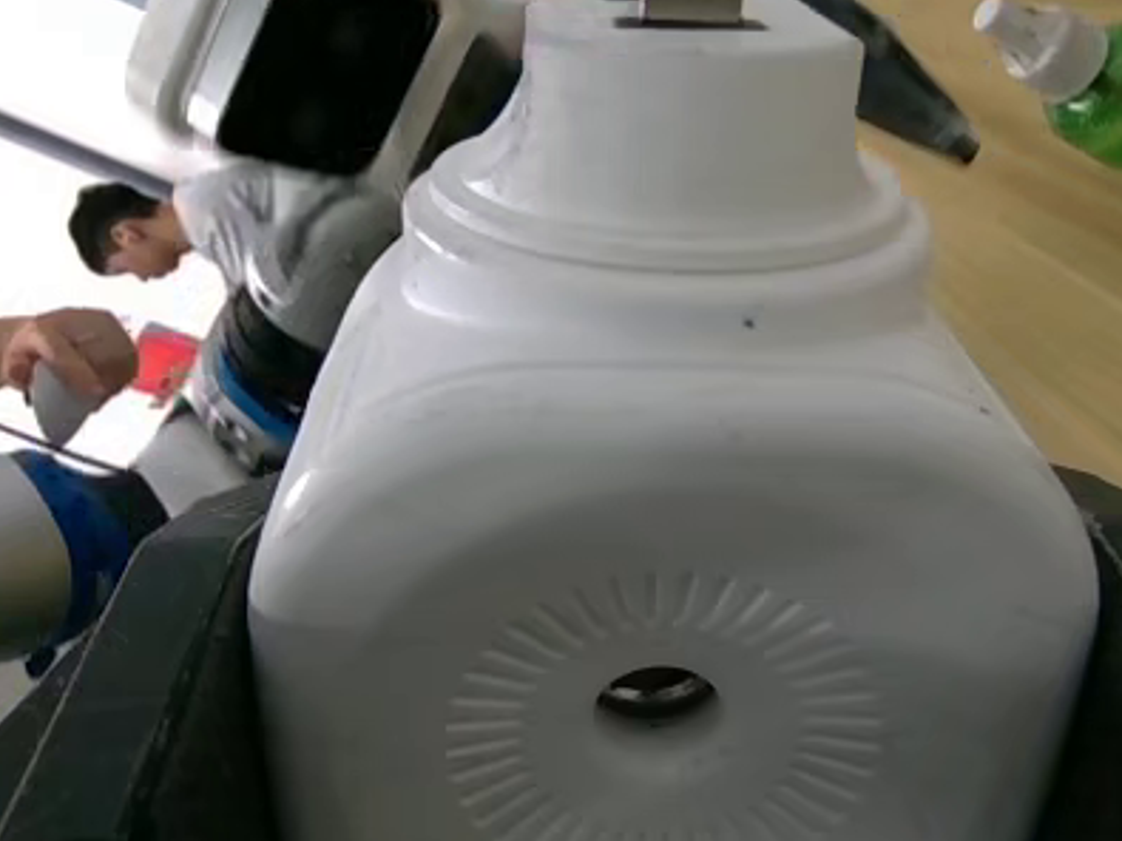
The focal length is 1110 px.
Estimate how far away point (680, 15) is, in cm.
7.5
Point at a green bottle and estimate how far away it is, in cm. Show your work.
Location: (1120, 92)
Edge pixels: (1052, 127), (1109, 25)
Span in pixels = √((1109 - 1052)² + (127 - 25)²) = 117 px
Actual span ≈ 3.7 cm
Distance = focal length · actual span / span in pixels = 1110 · 3.7 / 117 = 35.1 cm
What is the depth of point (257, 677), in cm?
7.4
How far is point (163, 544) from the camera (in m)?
0.08
